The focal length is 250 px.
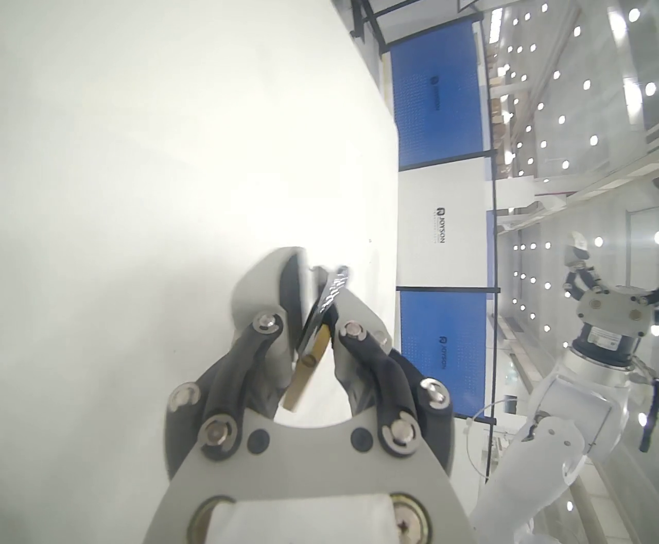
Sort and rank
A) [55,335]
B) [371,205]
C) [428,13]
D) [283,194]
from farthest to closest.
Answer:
[428,13]
[371,205]
[283,194]
[55,335]

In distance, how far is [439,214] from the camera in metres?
2.766

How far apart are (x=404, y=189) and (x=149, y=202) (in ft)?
10.321

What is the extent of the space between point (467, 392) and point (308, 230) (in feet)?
11.191

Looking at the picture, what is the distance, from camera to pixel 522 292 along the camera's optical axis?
4.423 metres

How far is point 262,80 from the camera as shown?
0.182 meters

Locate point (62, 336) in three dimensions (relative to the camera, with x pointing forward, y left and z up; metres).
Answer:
(0.087, 0.099, -0.025)

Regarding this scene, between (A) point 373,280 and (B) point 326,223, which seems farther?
(A) point 373,280

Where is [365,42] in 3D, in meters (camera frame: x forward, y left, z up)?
(2.434, -0.473, 2.381)

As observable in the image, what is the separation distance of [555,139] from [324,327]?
545.4 centimetres

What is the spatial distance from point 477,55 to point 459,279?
2.399m

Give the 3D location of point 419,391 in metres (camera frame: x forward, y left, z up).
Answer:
(0.074, -0.030, -0.036)

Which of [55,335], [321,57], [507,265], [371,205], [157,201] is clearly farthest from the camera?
[507,265]

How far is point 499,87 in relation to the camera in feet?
11.848

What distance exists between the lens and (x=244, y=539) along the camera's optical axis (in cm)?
4.3

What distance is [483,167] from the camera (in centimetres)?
252.3

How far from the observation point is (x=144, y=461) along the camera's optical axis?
0.113 meters

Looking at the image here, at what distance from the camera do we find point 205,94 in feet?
0.459

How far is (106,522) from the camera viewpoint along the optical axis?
0.316 feet

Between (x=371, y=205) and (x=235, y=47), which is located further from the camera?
(x=371, y=205)

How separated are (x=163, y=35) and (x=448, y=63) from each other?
11.702ft

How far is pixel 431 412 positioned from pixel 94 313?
130 mm

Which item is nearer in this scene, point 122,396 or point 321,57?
point 122,396
